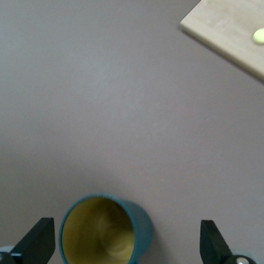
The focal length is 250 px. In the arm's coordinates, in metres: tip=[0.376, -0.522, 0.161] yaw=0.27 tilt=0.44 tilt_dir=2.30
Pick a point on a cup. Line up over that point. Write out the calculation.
Cup: pixel (105, 237)
Where the gripper would land: (163, 224)
Offset right in the image ≈ -0.079 m
Offset up in the image ≈ -0.016 m
Image right, in the arm's axes = (cos(yaw), sin(yaw)) = (cos(0.27), sin(0.27)) = (0.964, 0.267)
Image up, in the arm's axes = (-sin(yaw), cos(yaw)) = (-0.267, 0.964)
Move = offset right · image right + offset up · image up = -0.079 · (0.964, 0.267) + (-0.016) · (-0.267, 0.964) = (-0.072, -0.037) m
Goal = tip + move = (0.376, -0.522) + (-0.072, -0.037) = (0.304, -0.559) m
Length of the move = √((-0.072)² + (-0.037)²) = 0.081 m
Lined up before moving (within 0.02 m)? 0.081 ≥ 0.02, so no
